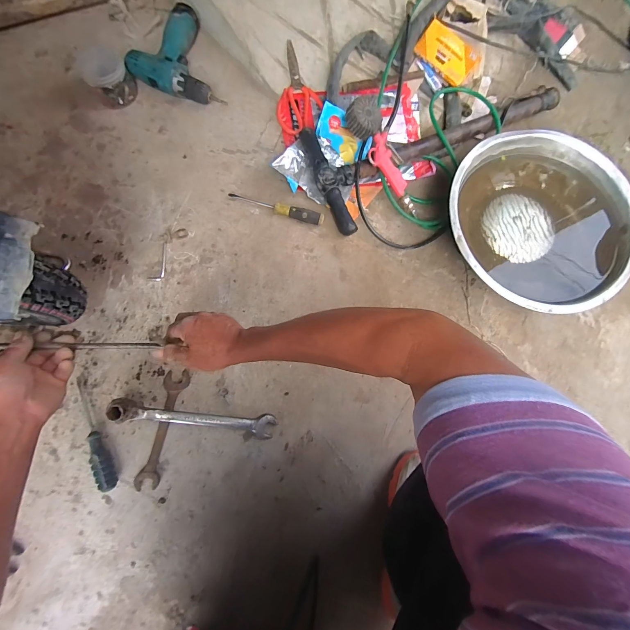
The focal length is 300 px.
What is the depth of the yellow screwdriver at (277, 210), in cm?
61.7
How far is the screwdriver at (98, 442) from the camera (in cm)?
50.8
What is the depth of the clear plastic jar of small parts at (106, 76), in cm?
61.7
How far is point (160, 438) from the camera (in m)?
0.518
